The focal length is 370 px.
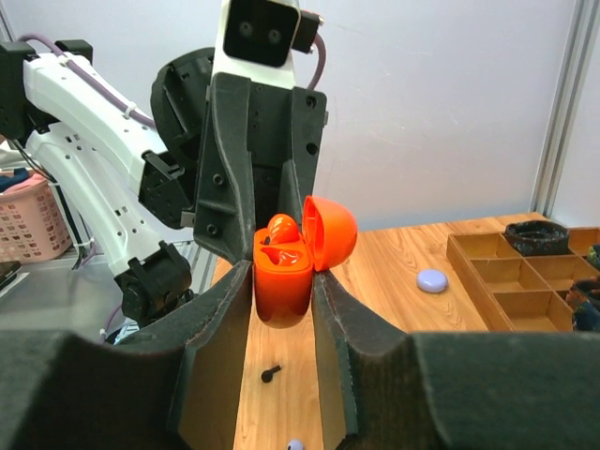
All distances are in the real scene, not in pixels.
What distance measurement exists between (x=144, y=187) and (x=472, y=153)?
0.68 m

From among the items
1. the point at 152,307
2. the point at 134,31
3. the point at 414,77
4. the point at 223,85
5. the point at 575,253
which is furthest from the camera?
the point at 414,77

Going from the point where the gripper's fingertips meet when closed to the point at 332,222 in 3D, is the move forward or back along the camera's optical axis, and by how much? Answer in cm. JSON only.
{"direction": "back", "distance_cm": 2.5}

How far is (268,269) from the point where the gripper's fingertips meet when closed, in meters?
0.03

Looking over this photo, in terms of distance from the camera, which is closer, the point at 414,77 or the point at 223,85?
the point at 223,85

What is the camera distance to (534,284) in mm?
543

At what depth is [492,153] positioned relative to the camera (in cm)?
77.3

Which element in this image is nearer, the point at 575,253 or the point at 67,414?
the point at 67,414

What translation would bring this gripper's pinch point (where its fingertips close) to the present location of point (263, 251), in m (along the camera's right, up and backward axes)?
(-0.006, 0.009, 0.014)

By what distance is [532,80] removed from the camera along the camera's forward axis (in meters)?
0.71

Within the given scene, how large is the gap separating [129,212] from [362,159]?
0.48 metres

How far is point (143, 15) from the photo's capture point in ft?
2.01

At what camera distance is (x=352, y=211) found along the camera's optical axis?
0.81 meters

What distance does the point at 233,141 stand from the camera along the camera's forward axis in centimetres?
19.2

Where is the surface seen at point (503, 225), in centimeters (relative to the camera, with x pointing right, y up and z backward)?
(43.9, -0.6, -76.9)

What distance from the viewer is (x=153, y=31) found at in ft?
2.05

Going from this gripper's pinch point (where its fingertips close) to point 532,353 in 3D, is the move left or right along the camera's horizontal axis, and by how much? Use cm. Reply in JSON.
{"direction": "right", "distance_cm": 2.8}

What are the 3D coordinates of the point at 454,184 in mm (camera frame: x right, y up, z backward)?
(345, 84, -799)

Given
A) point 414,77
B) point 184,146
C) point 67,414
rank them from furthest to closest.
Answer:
point 414,77 → point 184,146 → point 67,414

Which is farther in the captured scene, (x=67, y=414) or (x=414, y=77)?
(x=414, y=77)

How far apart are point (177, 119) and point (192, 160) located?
0.04m

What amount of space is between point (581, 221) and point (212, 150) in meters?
0.81

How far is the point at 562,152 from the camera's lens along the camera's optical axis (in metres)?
0.75

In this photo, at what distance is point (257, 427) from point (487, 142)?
69.3cm

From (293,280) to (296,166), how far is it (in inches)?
3.51

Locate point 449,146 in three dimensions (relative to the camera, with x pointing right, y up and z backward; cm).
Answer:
(31.9, 15.9, -76.1)

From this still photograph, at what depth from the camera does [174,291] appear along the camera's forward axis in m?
0.47
